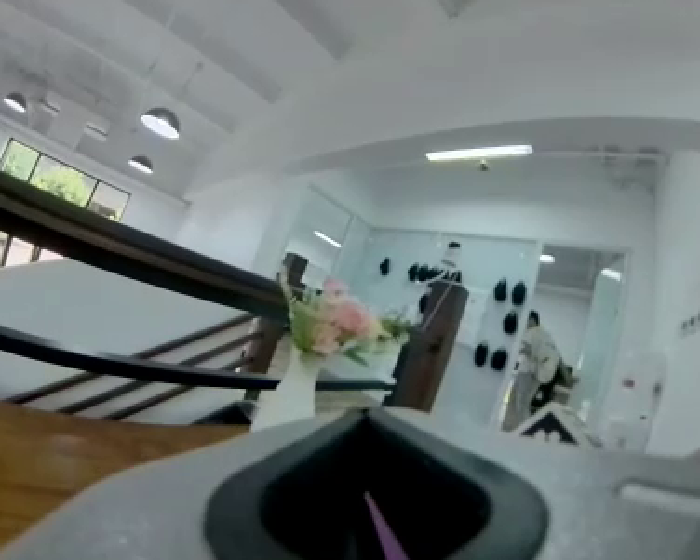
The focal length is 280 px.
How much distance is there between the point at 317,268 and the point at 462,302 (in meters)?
2.95

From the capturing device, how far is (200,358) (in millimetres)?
1848

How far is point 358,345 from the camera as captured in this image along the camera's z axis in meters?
0.40

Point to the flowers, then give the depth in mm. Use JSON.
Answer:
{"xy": [341, 324], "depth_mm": 390}

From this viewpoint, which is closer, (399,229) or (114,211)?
(399,229)

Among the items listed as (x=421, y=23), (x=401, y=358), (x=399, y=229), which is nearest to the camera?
(x=401, y=358)

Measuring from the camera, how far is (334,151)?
227.7cm

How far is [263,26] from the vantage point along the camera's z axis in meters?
2.58

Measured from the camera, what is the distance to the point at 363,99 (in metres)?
2.22

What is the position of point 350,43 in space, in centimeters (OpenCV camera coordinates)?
(-0.2, -277.9, 270.6)

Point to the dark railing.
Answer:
(28,224)

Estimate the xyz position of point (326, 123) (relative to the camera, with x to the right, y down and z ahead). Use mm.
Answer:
(-229, -1513, 2495)

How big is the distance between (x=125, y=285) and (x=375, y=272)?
10.793 ft

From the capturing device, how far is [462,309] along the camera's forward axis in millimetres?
1375

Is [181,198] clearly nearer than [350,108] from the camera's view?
No

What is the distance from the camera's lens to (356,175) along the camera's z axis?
4221 millimetres

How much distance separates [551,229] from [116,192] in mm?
7630

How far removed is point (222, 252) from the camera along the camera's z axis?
12.157 feet

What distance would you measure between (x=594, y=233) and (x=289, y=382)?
3.53m
